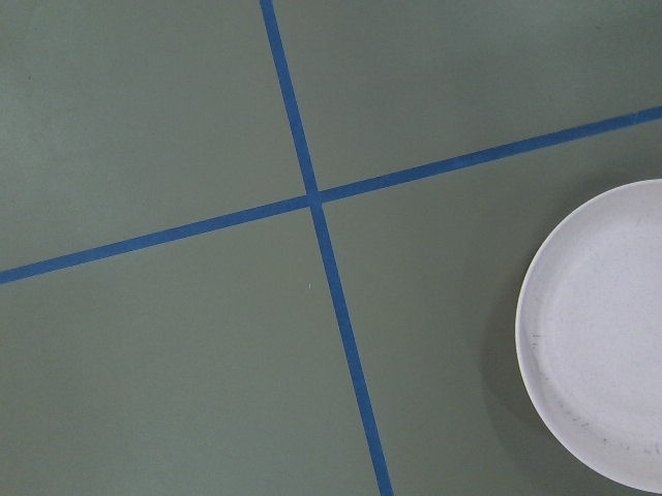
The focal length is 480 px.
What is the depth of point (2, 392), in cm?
39.2
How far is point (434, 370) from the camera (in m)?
0.382
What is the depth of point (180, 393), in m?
0.388
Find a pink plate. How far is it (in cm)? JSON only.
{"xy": [610, 342], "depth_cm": 37.6}
